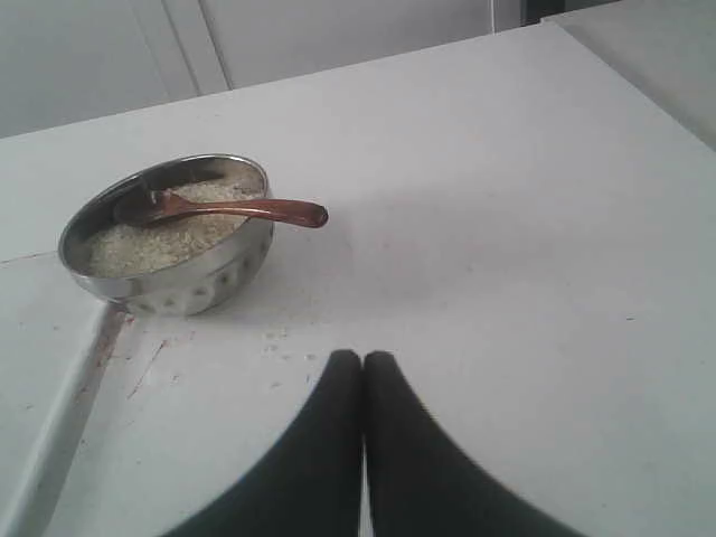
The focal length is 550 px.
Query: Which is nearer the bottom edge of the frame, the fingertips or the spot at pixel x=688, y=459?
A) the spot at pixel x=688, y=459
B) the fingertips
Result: A)
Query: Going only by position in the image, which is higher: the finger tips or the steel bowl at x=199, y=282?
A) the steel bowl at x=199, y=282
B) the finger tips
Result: A)
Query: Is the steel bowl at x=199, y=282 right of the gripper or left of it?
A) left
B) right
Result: A)
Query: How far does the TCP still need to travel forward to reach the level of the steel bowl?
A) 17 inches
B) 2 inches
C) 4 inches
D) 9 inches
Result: D)
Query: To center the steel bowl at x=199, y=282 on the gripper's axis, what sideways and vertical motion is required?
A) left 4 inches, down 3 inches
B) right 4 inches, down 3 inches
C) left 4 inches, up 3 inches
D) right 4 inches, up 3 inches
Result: A)
